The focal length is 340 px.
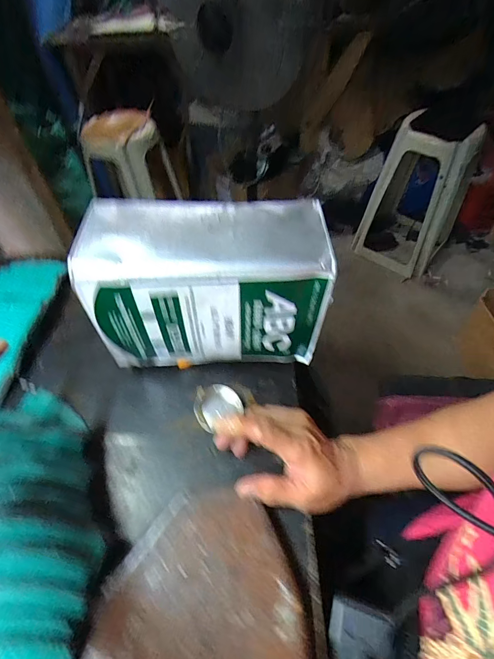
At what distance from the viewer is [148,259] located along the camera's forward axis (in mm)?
296

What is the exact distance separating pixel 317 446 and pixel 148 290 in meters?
0.208

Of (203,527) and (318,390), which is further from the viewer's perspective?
(318,390)

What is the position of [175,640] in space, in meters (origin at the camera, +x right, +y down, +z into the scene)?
(-0.054, 0.231, 0.253)

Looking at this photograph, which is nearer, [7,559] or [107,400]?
[7,559]

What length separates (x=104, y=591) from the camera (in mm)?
270

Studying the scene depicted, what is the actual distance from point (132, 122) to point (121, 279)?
1394 millimetres

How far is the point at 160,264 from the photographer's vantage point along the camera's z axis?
29.3 cm

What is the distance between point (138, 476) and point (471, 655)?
28.6cm

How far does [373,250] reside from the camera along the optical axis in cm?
147.7

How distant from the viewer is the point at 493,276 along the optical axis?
1.366m

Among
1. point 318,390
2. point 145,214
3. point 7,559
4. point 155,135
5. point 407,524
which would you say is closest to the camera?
point 7,559

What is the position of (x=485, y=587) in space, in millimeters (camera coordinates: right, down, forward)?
(147, 158, 208)

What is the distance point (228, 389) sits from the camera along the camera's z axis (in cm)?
38.7

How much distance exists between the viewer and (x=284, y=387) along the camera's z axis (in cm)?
40.0

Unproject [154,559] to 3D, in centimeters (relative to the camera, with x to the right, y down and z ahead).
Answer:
(-7.7, 19.1, 28.2)

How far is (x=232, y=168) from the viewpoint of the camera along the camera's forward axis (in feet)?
4.532

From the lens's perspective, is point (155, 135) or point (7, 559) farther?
point (155, 135)

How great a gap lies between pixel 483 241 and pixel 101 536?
5.891 ft

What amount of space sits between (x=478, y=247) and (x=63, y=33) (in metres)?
1.993

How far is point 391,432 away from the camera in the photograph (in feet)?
1.182

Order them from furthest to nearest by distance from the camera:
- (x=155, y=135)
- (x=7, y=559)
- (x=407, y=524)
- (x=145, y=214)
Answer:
(x=155, y=135)
(x=407, y=524)
(x=145, y=214)
(x=7, y=559)

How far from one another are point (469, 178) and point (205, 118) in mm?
1094
